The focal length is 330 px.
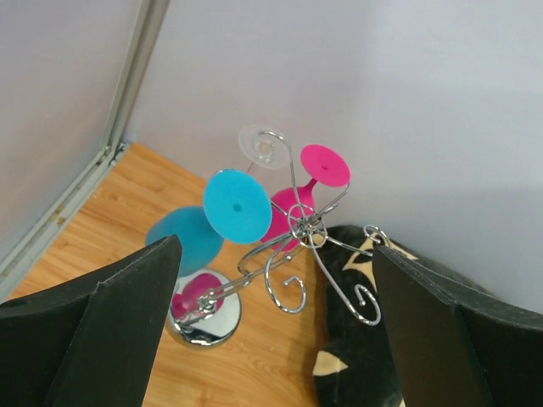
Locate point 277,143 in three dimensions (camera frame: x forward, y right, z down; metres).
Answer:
(0.409, 0.000, -0.077)

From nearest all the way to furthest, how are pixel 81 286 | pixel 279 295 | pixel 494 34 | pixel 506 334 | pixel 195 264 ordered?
pixel 506 334, pixel 81 286, pixel 195 264, pixel 494 34, pixel 279 295

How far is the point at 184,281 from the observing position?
587mm

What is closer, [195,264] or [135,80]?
[195,264]

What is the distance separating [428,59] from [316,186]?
323mm

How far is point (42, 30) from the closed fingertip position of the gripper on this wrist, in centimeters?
31.6

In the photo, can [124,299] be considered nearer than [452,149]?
Yes

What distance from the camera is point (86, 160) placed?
640 millimetres

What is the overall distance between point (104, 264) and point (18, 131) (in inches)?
10.54

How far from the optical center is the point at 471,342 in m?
0.072

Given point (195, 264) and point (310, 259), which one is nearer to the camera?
point (195, 264)

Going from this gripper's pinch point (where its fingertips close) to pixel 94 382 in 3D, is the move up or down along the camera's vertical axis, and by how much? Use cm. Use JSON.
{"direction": "down", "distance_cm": 2.6}

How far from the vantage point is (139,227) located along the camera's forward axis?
0.618m

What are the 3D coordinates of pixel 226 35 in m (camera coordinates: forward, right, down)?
(0.521, -0.080, -0.272)

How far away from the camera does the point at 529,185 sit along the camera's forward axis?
0.623 metres

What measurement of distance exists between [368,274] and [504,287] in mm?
466

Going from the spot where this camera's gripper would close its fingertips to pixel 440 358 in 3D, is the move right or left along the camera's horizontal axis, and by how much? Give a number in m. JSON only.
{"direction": "right", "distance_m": 0.044}

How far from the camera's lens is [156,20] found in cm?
51.0

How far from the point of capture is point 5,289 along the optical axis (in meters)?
0.462

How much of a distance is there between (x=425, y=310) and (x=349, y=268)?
24.66 inches

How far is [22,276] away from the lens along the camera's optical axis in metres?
0.480

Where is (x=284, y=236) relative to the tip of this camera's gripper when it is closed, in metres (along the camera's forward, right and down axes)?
(0.237, 0.010, 0.017)

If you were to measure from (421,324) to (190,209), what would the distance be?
32.4cm

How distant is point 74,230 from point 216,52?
382 mm

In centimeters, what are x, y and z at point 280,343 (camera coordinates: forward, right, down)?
(65.0, 0.7, 27.1)

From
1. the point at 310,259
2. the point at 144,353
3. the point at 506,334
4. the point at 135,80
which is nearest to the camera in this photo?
the point at 506,334

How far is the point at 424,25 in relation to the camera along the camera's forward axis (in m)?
0.464
